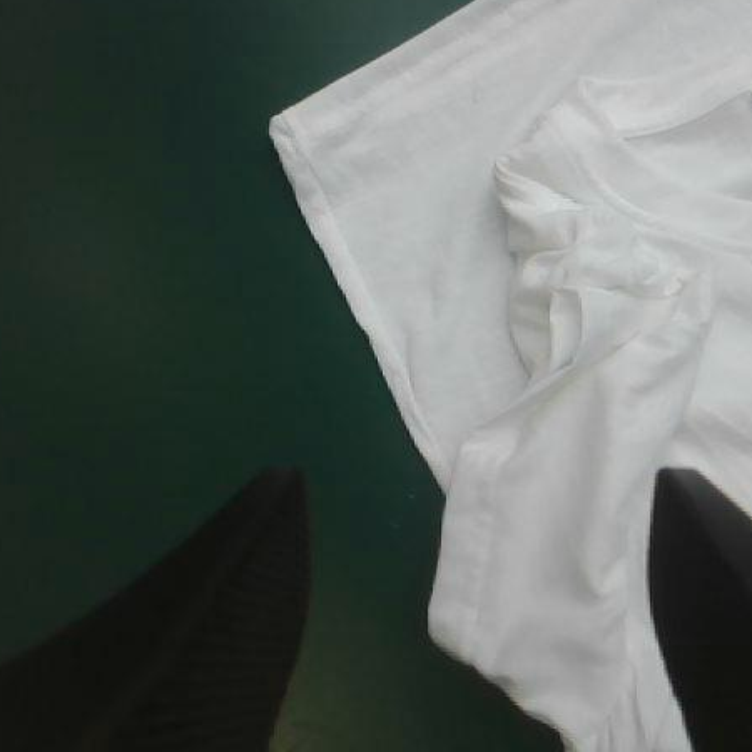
> Determine if the end effector, advanced 10cm along its pointing direction, would still be short of the T-shirt at [726, 263]. Reply YES or NO.
YES
> How far to the left or right of where the gripper is pointing is the T-shirt at [726, 263]? Report lengths in centimeters.
10.2cm to the right
